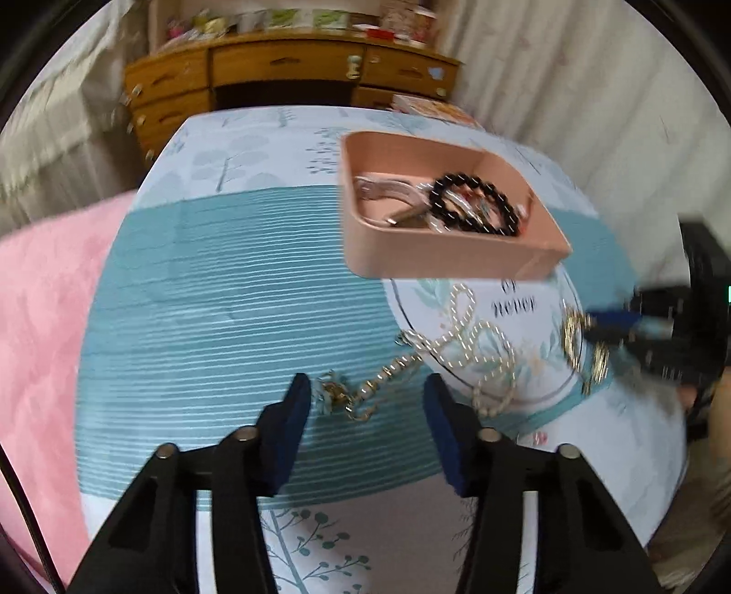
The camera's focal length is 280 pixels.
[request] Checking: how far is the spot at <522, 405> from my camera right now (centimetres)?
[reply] It's roughly 15.8 cm from the lens.
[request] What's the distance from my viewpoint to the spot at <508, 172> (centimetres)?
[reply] Roughly 23.0 cm from the viewpoint.
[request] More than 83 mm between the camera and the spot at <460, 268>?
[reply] Yes.
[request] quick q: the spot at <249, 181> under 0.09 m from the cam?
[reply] No.
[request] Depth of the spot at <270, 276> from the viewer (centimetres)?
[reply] Close to 17.2 cm.
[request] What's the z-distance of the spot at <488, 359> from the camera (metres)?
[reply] Maybe 0.171 m.
